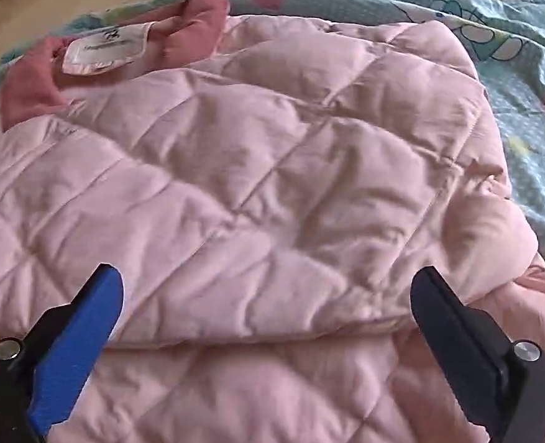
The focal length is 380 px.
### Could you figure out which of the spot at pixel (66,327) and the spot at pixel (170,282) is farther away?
spot at pixel (170,282)

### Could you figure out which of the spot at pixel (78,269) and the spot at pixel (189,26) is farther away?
spot at pixel (189,26)

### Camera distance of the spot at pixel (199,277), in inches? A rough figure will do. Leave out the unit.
6

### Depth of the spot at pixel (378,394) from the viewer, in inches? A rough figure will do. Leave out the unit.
5

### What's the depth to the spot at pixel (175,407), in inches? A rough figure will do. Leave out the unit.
6

